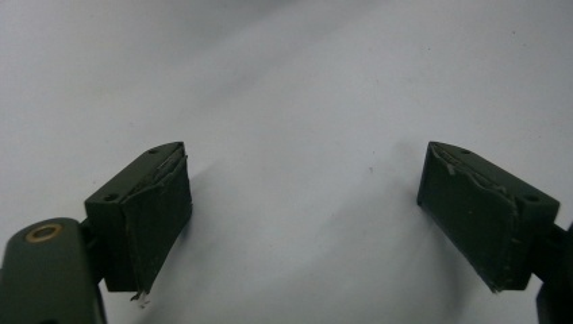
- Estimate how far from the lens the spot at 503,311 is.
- Maybe 8.7 cm.
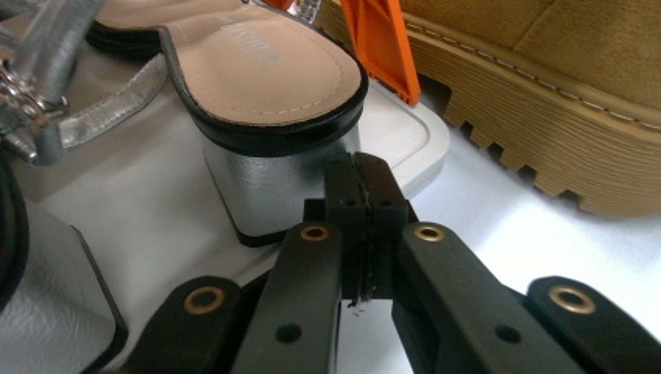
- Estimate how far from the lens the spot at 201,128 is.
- Maybe 8.3 cm.
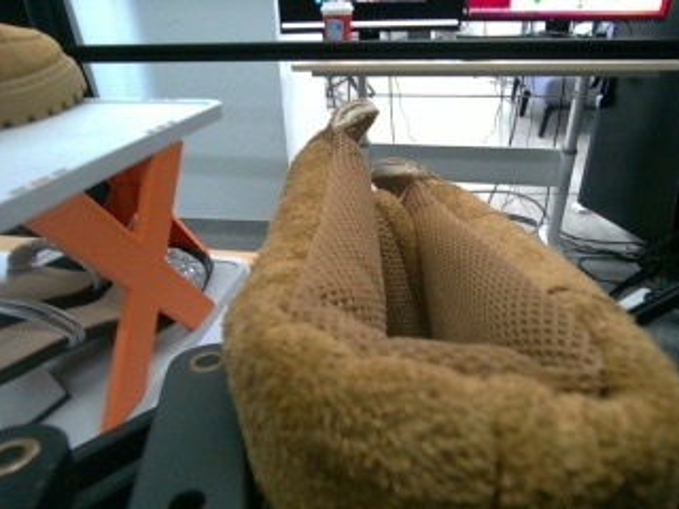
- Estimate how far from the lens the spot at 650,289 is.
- Maybe 141.4 cm.
